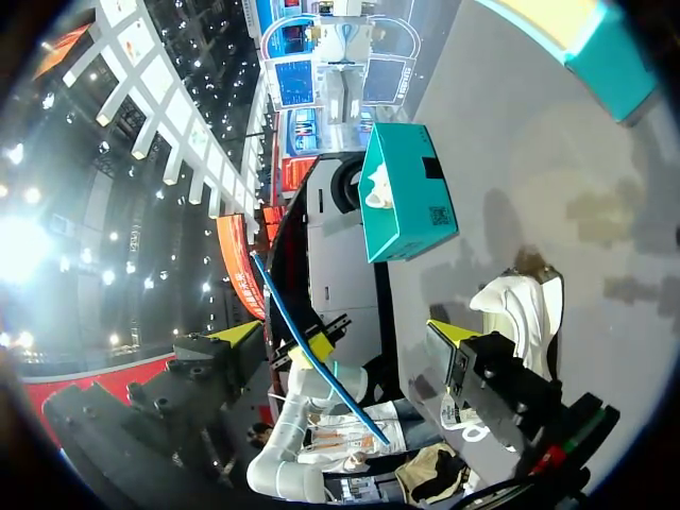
the spot at pixel (323,309) camera range (m):
2.60
the spot at pixel (163,221) camera distance (m):
4.25
the spot at pixel (525,247) depth value (m):
0.25
depth to the spot at pixel (222,364) (m):
0.07
closer one (the spot at pixel (344,51), the spot at pixel (351,247)):
spot at pixel (351,247)
the spot at pixel (323,191) z distance from camera (m):
2.94
direct distance the spot at pixel (163,221)–the spot at pixel (323,309) (m):
4.76
